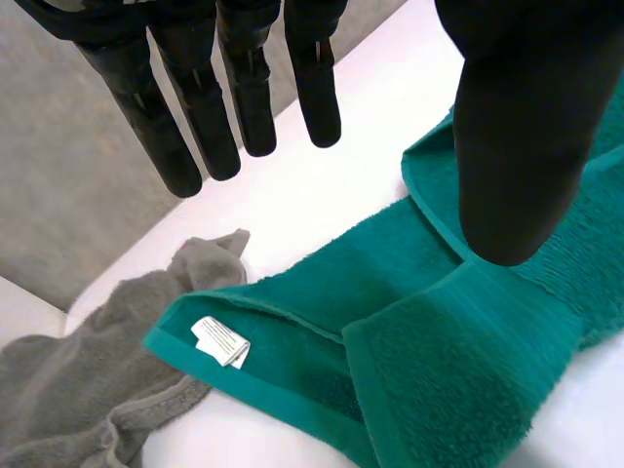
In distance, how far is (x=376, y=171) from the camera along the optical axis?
39.1cm

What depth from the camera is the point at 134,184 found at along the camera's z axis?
0.624 m

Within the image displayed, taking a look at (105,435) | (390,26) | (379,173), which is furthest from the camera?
(390,26)

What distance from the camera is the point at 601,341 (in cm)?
18.6

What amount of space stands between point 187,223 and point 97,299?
18.7cm

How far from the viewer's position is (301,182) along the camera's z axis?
1.521 feet

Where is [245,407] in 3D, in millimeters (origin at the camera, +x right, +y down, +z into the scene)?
(-50, 126, 283)

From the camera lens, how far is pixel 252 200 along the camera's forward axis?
0.507 m

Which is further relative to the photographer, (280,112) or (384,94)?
(280,112)

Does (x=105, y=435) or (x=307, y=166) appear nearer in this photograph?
(x=105, y=435)

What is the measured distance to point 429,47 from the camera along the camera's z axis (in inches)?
20.35

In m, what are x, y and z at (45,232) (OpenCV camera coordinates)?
(-0.415, -0.007, 0.589)

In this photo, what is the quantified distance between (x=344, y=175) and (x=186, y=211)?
1.032 ft

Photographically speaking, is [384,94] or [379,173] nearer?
[379,173]

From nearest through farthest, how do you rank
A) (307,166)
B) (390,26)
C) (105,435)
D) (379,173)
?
(105,435) < (379,173) < (307,166) < (390,26)

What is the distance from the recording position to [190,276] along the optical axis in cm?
40.1

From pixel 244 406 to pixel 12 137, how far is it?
51.0cm

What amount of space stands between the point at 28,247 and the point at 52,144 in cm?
16.5

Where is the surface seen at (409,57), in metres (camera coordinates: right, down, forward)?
(0.135, -0.254, 0.535)

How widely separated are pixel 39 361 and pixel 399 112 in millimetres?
496

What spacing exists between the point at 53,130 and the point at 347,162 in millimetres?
431

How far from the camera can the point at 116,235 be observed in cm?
64.2

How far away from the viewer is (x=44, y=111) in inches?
20.89
